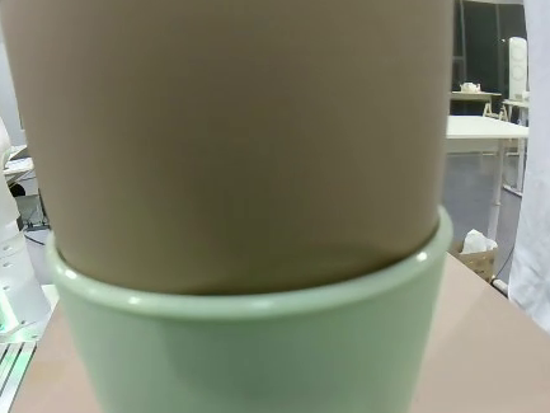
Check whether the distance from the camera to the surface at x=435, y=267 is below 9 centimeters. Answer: Yes
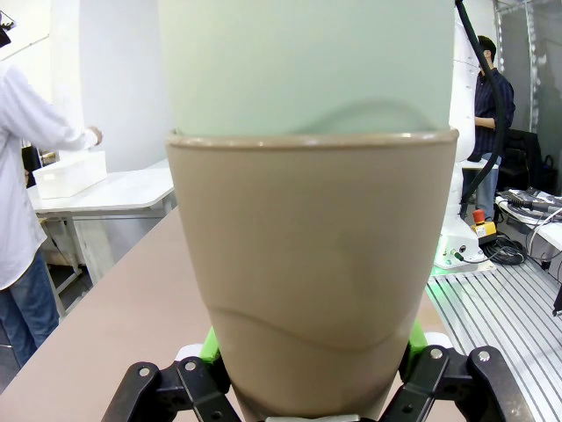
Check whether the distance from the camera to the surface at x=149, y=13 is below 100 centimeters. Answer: No
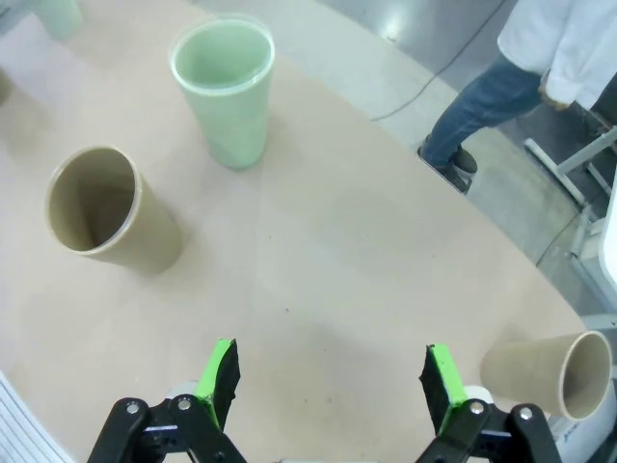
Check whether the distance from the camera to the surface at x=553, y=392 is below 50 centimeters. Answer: Yes
